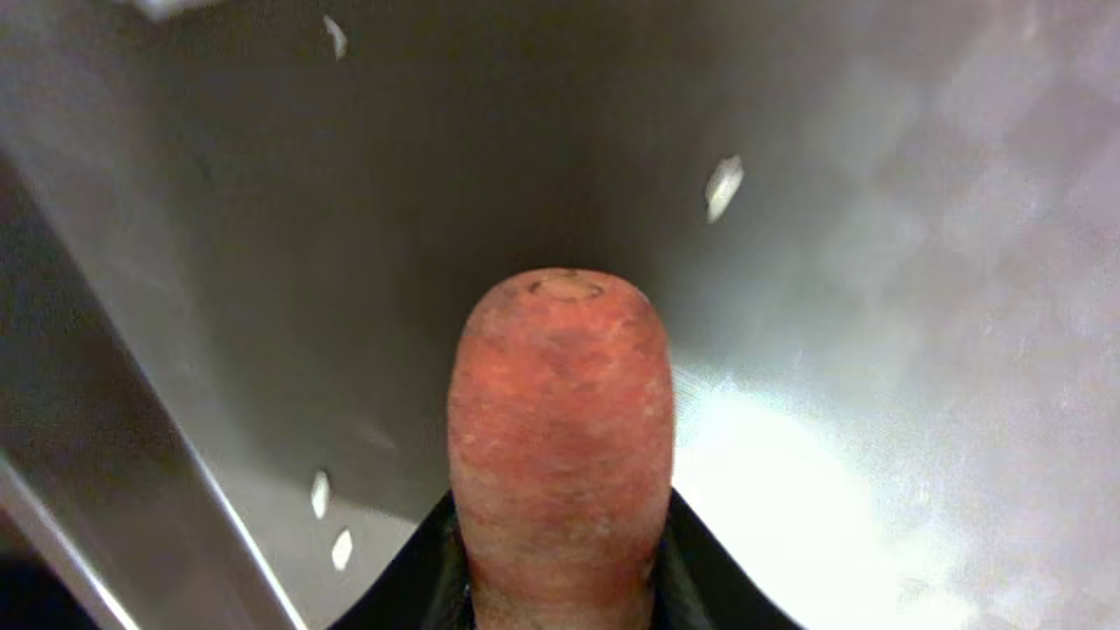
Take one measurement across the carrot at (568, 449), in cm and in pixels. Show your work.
Physical size ≈ 2.8 cm
Edges: (450, 449), (671, 449)
Size in the image = 671 − 450 = 221 px
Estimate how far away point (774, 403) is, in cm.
8.7
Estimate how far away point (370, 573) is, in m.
0.097
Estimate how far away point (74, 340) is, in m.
0.080
